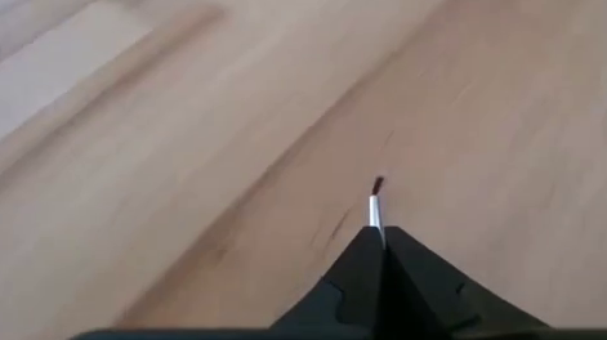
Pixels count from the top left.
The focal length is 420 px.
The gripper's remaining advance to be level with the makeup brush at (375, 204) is 2.1 cm.
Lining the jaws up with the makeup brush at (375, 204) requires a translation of 0.1 cm left and 0.4 cm up.
